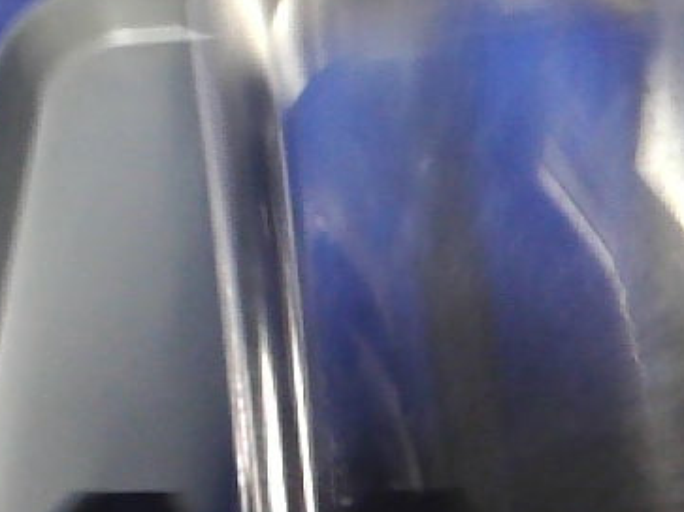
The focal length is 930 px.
the camera and pixel (57, 507) more than 20 inches apart? (yes/no)
No

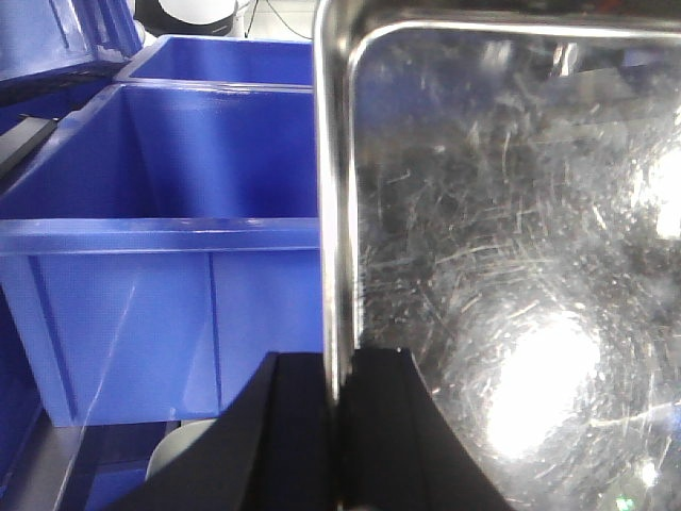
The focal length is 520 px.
the camera and pixel (98, 208) more than 8.5 inches apart? (yes/no)
Yes

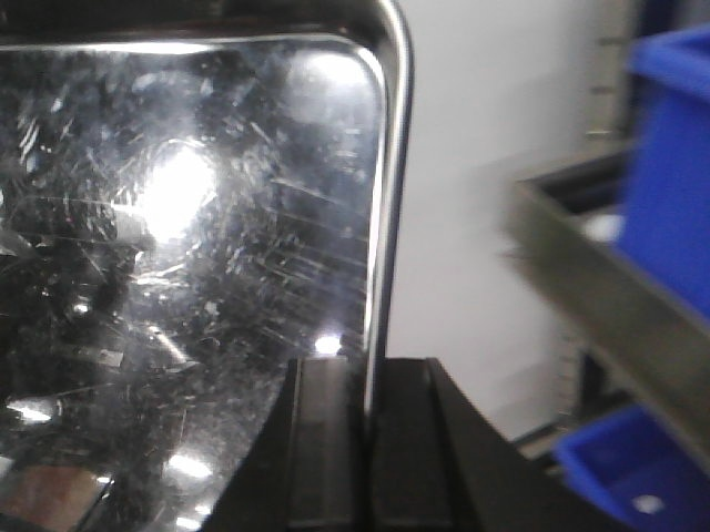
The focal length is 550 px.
the camera and pixel (109, 43) more than 2.9 inches apart? (yes/no)
Yes

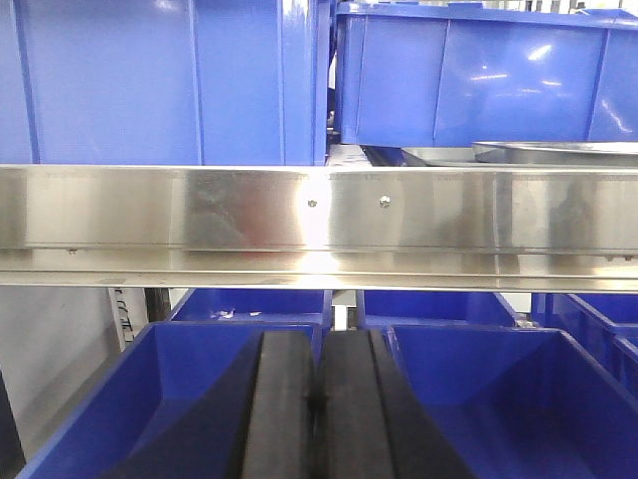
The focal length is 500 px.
the camera and pixel (51, 126) more than 8 inches apart? (yes/no)
Yes

